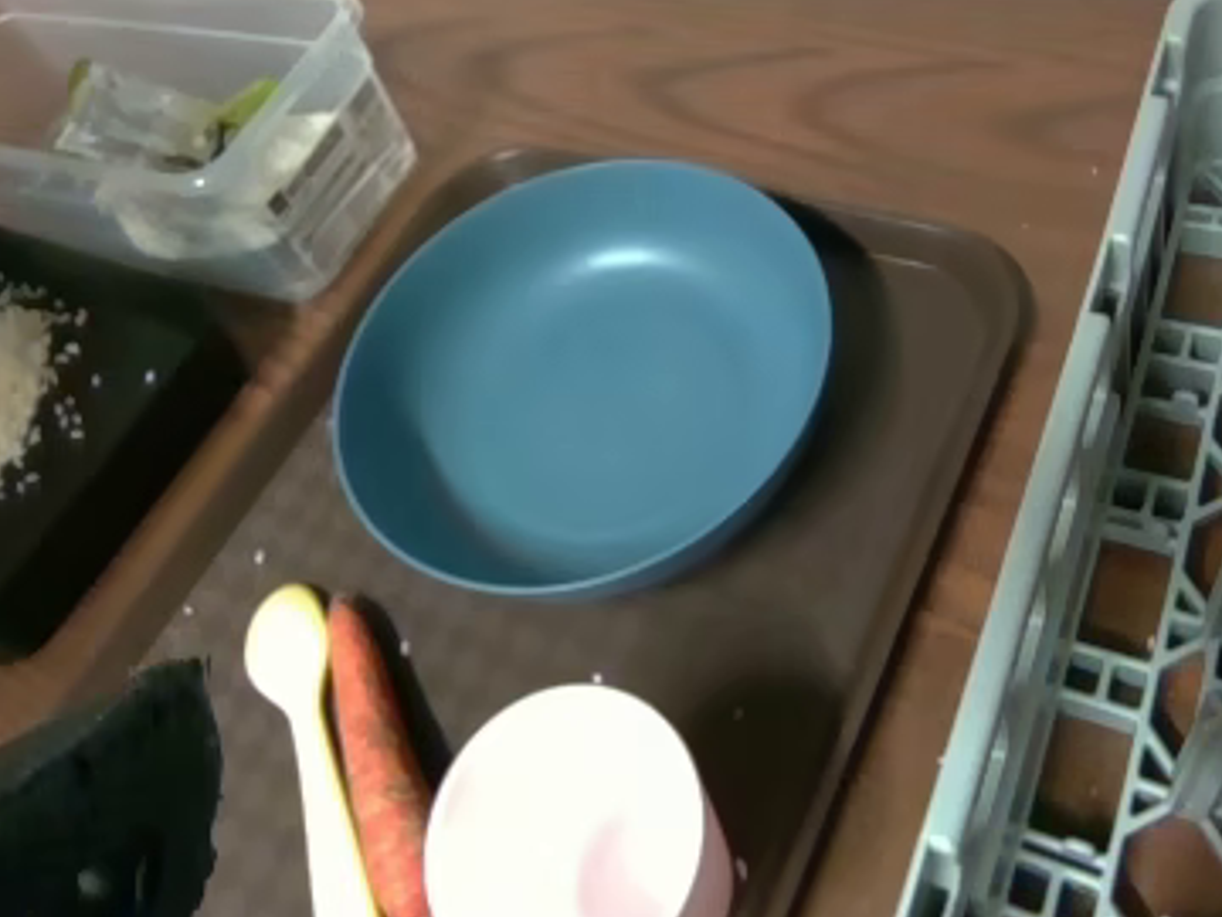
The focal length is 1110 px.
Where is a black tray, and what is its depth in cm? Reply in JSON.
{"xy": [751, 646], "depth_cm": 39.4}
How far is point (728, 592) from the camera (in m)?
0.409
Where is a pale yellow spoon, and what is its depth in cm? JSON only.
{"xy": [290, 653], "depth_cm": 42.6}
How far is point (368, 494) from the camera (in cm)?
41.8
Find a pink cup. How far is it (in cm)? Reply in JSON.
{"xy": [578, 857], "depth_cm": 28.4}
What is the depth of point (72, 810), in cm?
7.8
